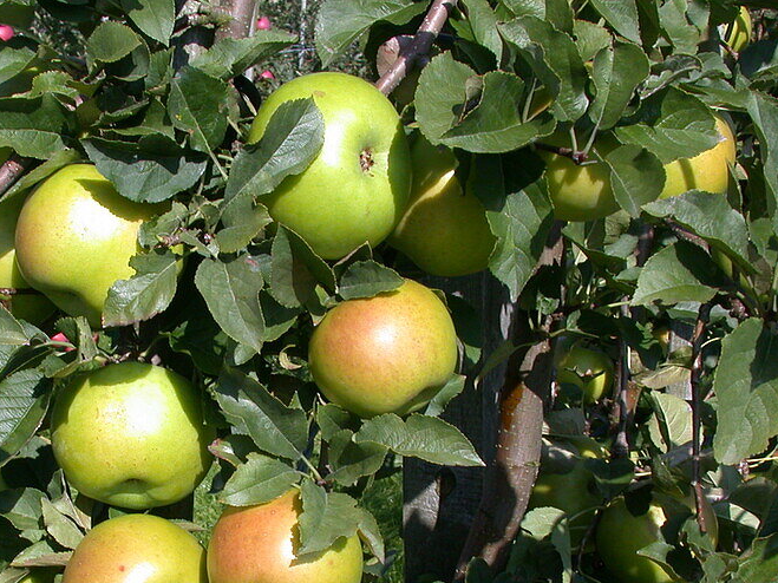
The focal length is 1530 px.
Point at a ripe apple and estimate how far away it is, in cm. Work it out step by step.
Position in the image: (342, 165)
Edge pixels: (337, 72), (346, 254)
Size in the image = sqrt((346 - 337)^2 + (254 - 72)^2) = 182 px
True size: about 8.5 cm
Depth = focal length * true size / size in the image = 1530 * 8.5 / 182 = 71.5 cm
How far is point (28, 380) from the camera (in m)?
0.745
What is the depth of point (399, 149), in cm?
72.2
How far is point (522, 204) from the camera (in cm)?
69.8
